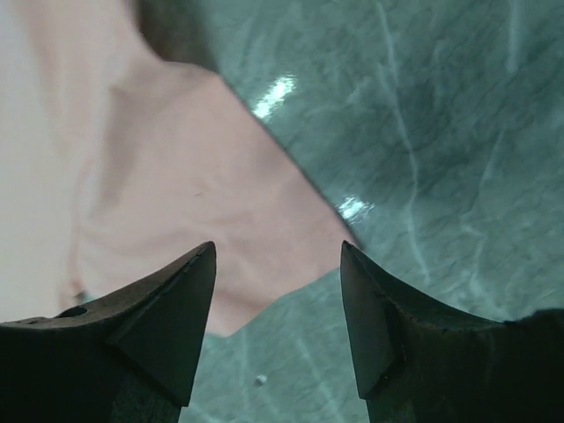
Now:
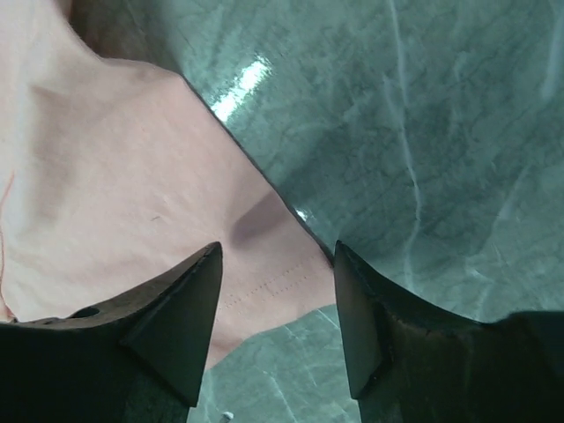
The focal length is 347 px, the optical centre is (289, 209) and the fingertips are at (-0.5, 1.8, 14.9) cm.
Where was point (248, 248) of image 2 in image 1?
[275, 216]
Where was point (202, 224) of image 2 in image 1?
[235, 197]
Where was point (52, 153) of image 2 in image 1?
[119, 143]
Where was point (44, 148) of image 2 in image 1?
[113, 138]
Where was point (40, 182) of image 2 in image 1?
[109, 168]
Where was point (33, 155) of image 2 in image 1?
[105, 145]
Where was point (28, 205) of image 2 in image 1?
[99, 188]
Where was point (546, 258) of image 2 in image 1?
[530, 212]
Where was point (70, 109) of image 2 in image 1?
[135, 105]
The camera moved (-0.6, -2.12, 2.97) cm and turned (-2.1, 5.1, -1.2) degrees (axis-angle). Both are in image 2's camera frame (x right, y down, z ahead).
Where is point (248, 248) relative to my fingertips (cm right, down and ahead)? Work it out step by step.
Match in image 1: (275, 216)
Lens distortion: small
With the camera's turn undone = (275, 216) rotated by (2.1, -5.1, 1.2) degrees = (244, 203)
Disparity in y = 203 - 248 = -45 px
Pixels from centre = 203 - 209 = -6 px
Depth = (focal length · move down - pixels from centre · move ahead) / disparity = (347 · (-2.12) - (-6) · 2.97) / (-45) = (-735.64 - (-17.82)) / (-45) = -717.82 / (-45) = 16.0 cm
Right of the camera = (x - centre x) · depth / focal length = (248 - 289) · 16.0 / 347 = -1.9 cm
Down from the camera = (y - centre y) · depth / focal length = (248 - 209) · 16.0 / 347 = 1.8 cm
From the fingertips = (right, down, depth) - fingertips = (-1.9, 1.8, 16.0) - (-0.5, 1.8, 14.9) = (-1.4, 0.0, 1.1) cm
Would closing now pinch that exact spot? maybe
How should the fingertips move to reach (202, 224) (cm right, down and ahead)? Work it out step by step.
Match in image 1: (235, 197)
Lens distortion: small
With the camera's turn undone = (235, 197) rotated by (2.1, -5.1, 1.2) degrees = (203, 182)
Disparity in y = 182 - 224 = -42 px
Pixels from centre = 182 - 209 = -27 px
Depth = (focal length · move down - pixels from centre · move ahead) / disparity = (347 · (-2.12) - (-27) · 2.97) / (-42) = (-735.64 - (-80.19)) / (-42) = -655.45 / (-42) = 15.6 cm
Right of the camera = (x - centre x) · depth / focal length = (202 - 289) · 15.6 / 347 = -3.9 cm
Down from the camera = (y - centre y) · depth / focal length = (224 - 209) · 15.6 / 347 = 0.7 cm
From the fingertips = (right, down, depth) - fingertips = (-3.9, 0.7, 15.6) - (-0.5, 1.8, 14.9) = (-3.4, -1.1, 0.7) cm
Would closing now pinch that exact spot? maybe
